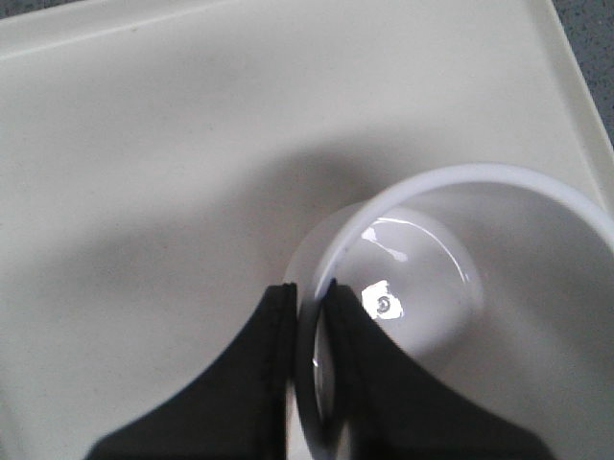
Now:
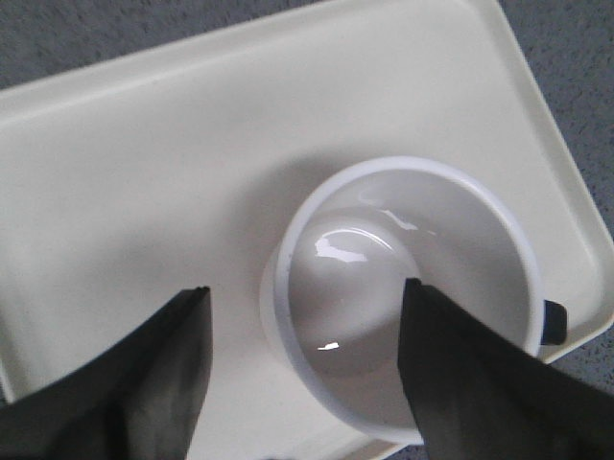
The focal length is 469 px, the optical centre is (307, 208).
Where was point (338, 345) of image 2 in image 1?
hidden
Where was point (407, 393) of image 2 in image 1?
on the gripper
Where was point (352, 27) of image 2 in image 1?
out of view
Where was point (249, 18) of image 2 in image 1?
out of view
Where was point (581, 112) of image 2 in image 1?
out of view
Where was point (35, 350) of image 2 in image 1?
out of view
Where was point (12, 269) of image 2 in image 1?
out of view
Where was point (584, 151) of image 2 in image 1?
out of view
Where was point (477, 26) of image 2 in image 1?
out of view
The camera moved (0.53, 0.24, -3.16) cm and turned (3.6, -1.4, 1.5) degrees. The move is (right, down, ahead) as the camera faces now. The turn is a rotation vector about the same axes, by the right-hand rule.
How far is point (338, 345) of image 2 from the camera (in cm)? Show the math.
Match in image 1: hidden, so can't triangulate
Depth ~ 23.3 cm
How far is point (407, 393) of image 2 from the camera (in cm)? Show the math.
Match in image 1: it moves with the camera, so can't triangulate
Depth ~ 11.5 cm
